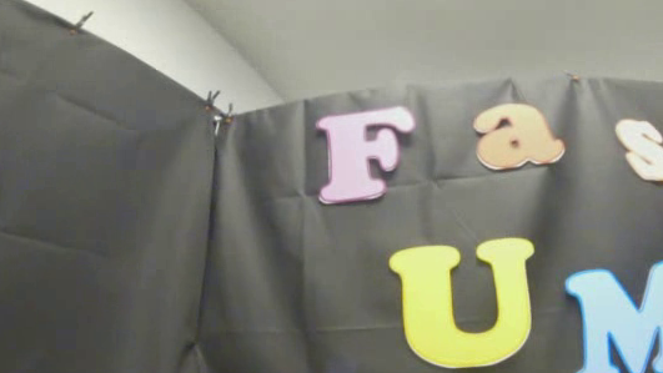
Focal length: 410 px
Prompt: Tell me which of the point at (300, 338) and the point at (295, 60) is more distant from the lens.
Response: the point at (295, 60)

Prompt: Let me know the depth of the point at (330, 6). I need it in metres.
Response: about 2.45 m

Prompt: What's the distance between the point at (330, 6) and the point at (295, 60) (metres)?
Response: about 0.69 m

